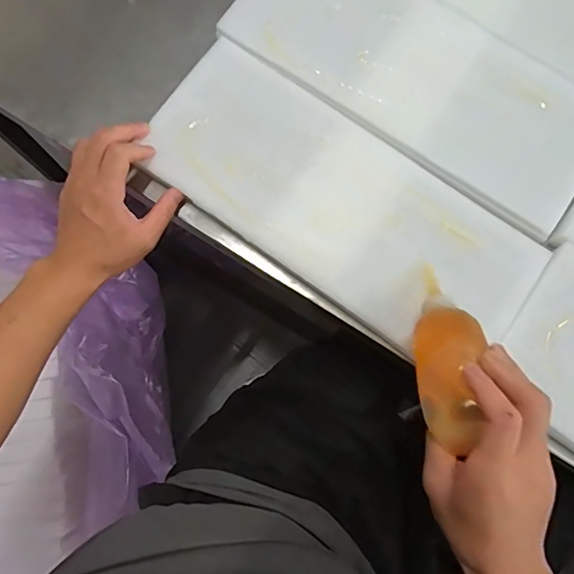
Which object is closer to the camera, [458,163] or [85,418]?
[458,163]

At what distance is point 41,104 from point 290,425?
41.9 cm

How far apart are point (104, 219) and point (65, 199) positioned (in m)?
0.04

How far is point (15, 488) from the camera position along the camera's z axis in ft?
2.24

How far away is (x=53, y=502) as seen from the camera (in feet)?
2.26

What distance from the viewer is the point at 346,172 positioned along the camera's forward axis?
48.0 cm

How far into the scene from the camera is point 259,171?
0.47 metres

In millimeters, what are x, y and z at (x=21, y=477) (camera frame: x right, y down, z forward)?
(-373, 268, 689)

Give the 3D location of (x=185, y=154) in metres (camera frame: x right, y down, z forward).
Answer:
(-0.096, -0.126, 0.464)

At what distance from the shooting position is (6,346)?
40.0 cm

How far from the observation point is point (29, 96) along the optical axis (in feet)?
1.64

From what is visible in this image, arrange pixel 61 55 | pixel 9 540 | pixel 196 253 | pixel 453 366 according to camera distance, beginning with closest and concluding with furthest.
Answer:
pixel 453 366 → pixel 61 55 → pixel 9 540 → pixel 196 253

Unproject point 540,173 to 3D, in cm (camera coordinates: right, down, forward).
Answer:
(23.7, -10.6, 45.3)

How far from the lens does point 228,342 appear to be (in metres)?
1.20

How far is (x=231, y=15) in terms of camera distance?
491 millimetres

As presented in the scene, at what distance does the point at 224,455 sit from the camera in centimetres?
48.9

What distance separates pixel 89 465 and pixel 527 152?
0.69m

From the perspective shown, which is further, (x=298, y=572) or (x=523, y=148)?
(x=523, y=148)

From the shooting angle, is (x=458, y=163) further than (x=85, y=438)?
No

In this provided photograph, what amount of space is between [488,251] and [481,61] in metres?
0.18

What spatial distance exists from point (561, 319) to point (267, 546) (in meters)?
0.32

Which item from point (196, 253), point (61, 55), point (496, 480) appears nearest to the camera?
point (496, 480)

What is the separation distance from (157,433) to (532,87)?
598 mm
